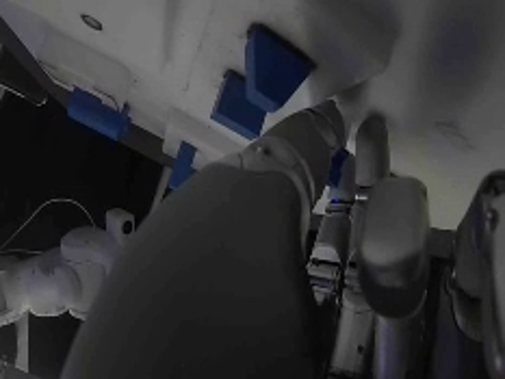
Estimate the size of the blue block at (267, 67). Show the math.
Physical span ≈ 1.8 cm
Opposite edges: (247, 93), (286, 43)
Span in pixels = √((286 - 247)² + (93 - 43)²) = 63 px
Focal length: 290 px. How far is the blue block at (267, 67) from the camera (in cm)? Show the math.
Distance = focal length × physical span / span in pixels = 290 × 1.8 / 63 = 8.3 cm
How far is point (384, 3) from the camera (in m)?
0.070
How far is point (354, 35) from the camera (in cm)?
7.6
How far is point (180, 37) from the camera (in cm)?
12.8
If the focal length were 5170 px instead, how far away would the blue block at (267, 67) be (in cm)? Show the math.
Distance = focal length × physical span / span in pixels = 5170 × 1.8 / 63 = 147.7 cm
